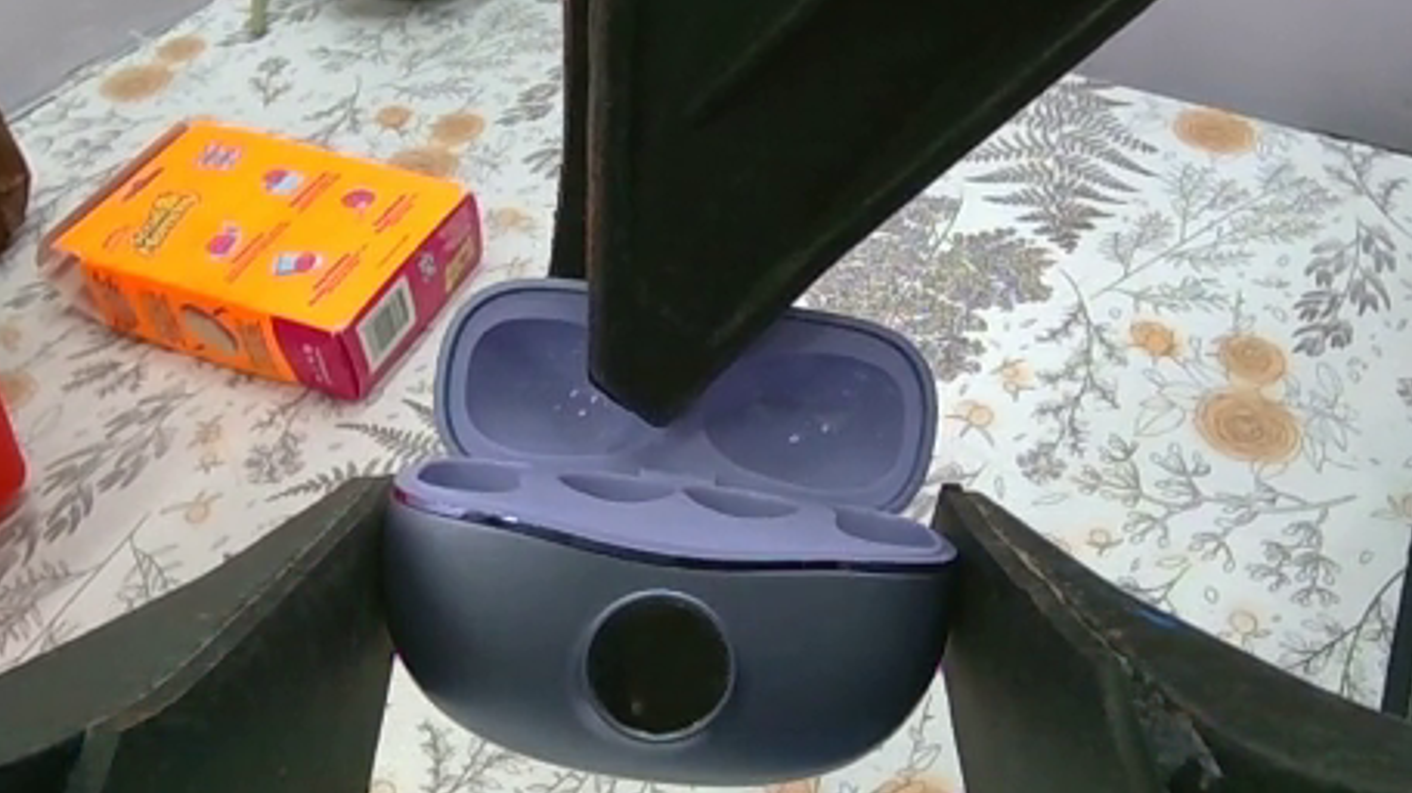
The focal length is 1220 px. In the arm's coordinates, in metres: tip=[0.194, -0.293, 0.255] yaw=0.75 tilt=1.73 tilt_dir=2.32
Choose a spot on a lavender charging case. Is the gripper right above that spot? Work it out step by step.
Lavender charging case: pixel (701, 602)
Going straight down, the gripper lands at: (670, 514)
Error right in the picture ≈ 0.004 m
Error up in the picture ≈ -0.024 m
Picture right, in the arm's axes = (cos(yaw), sin(yaw)) = (cos(0.75), sin(0.75)) = (0.732, 0.682)
Picture up, in the arm's axes = (-sin(yaw), cos(yaw)) = (-0.682, 0.732)
Move = error right * picture right + error up * picture up = 0.004 * (0.732, 0.682) + (-0.024) * (-0.682, 0.732) = (0.019, -0.015) m
New position = tip + move = (0.194, -0.293) + (0.019, -0.015) = (0.213, -0.308) m
Distance to move = sqrt(0.019^2 + (-0.015)^2) = 0.024 m
Lined up (within 0.02 m)? 0.024 >= 0.02, so no
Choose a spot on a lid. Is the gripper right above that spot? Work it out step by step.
Lid: pixel (825, 416)
Going straight down, the gripper lands at: (670, 514)
Error right in the picture ≈ 0.019 m
Error up in the picture ≈ 0.013 m
Picture right, in the arm's axes = (cos(yaw), sin(yaw)) = (cos(0.75), sin(0.75)) = (0.732, 0.682)
Picture up, in the arm's axes = (-sin(yaw), cos(yaw)) = (-0.682, 0.732)
Move = error right * picture right + error up * picture up = 0.019 * (0.732, 0.682) + 0.013 * (-0.682, 0.732) = (0.005, 0.022) m
New position = tip + move = (0.194, -0.293) + (0.005, 0.022) = (0.199, -0.271) m
Distance to move = sqrt(0.005^2 + 0.022^2) = 0.023 m
Lined up (within 0.02 m)? 0.023 >= 0.02, so no
